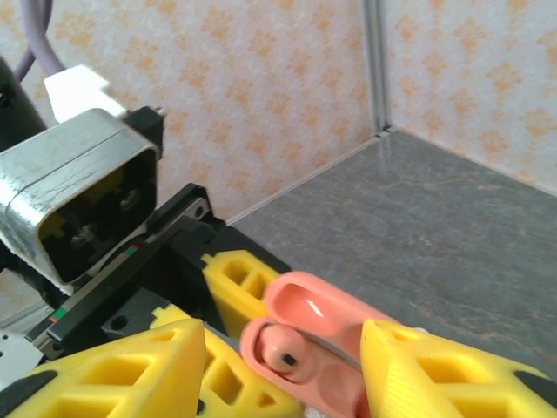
Operator: Is the straight-line distance from the robot's fingertips to the pink case at [302, 302] at most 8.6 centimeters?
Robot: Yep
Operator: In the wrist camera's frame, what's the left/right, up/down and forward/back translation from the pink earbud at [287, 354] to the pink case at [302, 302]? (Unit: centimeters)
Robot: right: 0.6, up: 1.5 and forward: 1.1
